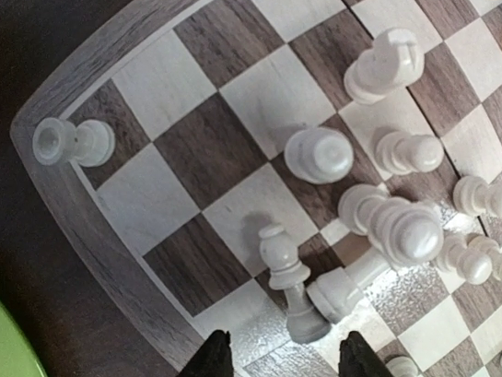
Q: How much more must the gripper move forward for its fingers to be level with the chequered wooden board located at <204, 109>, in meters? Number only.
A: 0.042
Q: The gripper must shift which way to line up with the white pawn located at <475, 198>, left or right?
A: right
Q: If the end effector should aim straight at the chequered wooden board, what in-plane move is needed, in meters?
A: left by 0.029 and up by 0.068
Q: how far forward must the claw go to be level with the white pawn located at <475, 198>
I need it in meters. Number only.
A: 0.029
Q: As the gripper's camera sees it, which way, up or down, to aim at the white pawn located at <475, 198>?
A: up
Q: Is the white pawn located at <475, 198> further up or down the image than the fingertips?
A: up
